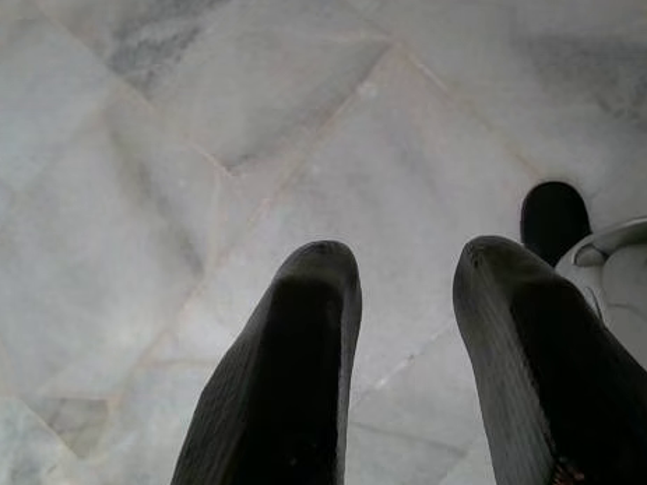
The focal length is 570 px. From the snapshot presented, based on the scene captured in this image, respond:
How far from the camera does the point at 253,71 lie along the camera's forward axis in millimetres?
689

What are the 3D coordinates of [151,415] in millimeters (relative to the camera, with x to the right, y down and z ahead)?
(-226, 229, 785)

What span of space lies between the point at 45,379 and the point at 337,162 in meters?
0.519

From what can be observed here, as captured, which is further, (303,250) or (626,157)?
(626,157)

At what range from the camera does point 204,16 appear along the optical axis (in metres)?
0.700

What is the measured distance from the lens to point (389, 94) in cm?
64.4

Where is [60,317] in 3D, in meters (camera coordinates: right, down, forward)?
(-0.357, 0.103, 0.814)

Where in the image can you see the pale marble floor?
(123, 165)

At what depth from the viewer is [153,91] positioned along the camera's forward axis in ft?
2.401

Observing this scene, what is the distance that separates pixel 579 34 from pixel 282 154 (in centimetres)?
35.7

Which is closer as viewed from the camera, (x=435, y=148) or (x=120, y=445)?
(x=435, y=148)

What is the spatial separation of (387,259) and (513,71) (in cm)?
25.2

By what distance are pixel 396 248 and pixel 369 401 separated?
0.618 ft

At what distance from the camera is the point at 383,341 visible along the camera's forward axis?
26.65 inches

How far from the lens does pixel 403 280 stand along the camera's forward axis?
2.174 ft

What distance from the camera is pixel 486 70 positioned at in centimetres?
61.3

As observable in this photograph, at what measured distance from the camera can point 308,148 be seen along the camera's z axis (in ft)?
2.226

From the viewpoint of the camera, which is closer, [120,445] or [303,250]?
[303,250]
